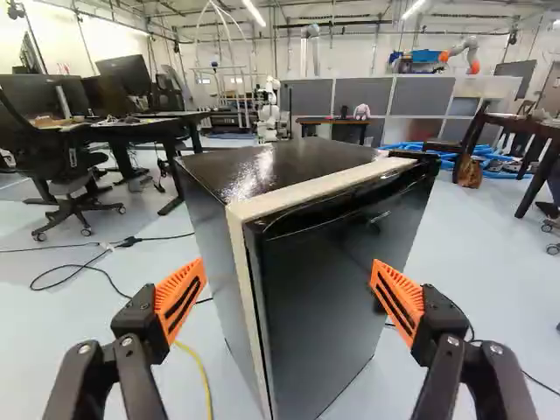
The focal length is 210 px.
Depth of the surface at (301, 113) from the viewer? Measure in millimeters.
3231
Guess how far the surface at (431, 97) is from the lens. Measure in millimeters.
3032
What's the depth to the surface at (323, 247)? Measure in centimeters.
29.1
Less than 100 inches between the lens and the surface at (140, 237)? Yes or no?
yes
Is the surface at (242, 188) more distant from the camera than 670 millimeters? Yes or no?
no
